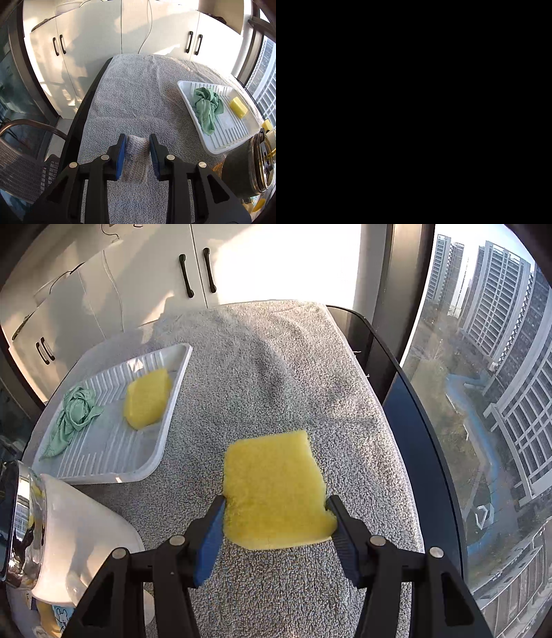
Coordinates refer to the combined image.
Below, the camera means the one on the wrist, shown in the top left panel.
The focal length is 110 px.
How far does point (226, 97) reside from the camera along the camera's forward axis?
0.891ft

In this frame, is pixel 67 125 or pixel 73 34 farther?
pixel 67 125

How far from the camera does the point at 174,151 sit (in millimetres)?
163

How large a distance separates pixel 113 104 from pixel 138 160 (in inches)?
5.97

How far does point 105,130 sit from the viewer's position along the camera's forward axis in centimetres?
18.5

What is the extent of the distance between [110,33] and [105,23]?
0.07 meters

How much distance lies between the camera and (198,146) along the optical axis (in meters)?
0.17

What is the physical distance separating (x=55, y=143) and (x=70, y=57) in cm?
86.1

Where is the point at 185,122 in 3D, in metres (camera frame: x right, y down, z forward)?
(0.100, 0.025, 0.202)

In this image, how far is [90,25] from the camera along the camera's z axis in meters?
0.37

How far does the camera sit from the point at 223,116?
0.21m

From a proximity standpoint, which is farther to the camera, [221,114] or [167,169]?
[221,114]

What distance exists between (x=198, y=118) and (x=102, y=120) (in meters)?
0.20

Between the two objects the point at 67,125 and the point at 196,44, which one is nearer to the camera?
the point at 196,44

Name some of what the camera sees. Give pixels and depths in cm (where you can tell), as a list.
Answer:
- crumpled green cloth (208, 107): 18.6 cm
- white ribbed tray (229, 136)
- mesh chair (22, 165)
- small yellow sponge (239, 107)

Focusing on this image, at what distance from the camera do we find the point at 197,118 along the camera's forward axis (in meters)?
0.21

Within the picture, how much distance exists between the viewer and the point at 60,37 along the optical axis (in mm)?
377

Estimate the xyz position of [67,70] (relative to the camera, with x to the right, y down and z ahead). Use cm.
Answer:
(-46.4, -26.5, 56.5)
